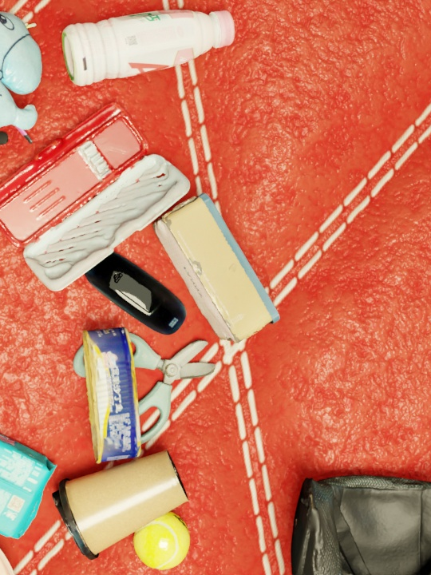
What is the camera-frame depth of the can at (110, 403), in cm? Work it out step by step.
Edge pixels: (104, 329), (120, 459)
Real size across the view ≈ 14.6 cm
Size in pixels = sqrt((120 - 104)^2 + (459 - 329)^2) = 131 px
Focal length ≈ 730 px
Distance = focal length * real size / size in pixels = 730 * 14.6 / 131 = 81.4 cm
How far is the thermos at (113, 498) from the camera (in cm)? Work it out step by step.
Edge pixels: (66, 525), (177, 472)
Real size across the view ≈ 13.7 cm
Size in pixels = sqrt((177 - 66)^2 + (525 - 472)^2) = 123 px
Distance = focal length * real size / size in pixels = 730 * 13.7 / 123 = 81.3 cm
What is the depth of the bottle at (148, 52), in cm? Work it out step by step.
Edge pixels: (64, 58), (234, 24)
Real size across the view ≈ 20.0 cm
Size in pixels = sqrt((234 - 64)^2 + (58 - 24)^2) = 173 px
Distance = focal length * real size / size in pixels = 730 * 20.0 / 173 = 84.4 cm
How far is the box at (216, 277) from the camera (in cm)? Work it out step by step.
Edge pixels: (178, 205), (254, 334)
Real size across the view ≈ 17.2 cm
Size in pixels = sqrt((254 - 178)^2 + (334 - 205)^2) = 150 px
Distance = focal length * real size / size in pixels = 730 * 17.2 / 150 = 83.7 cm
